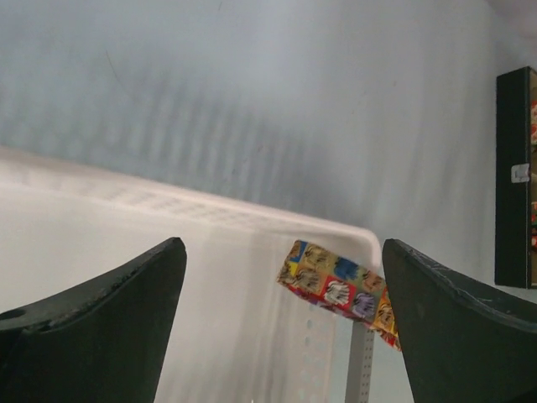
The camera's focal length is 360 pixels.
[INFO] the fabric at [326, 279] distance (gripper tips): 5 in.
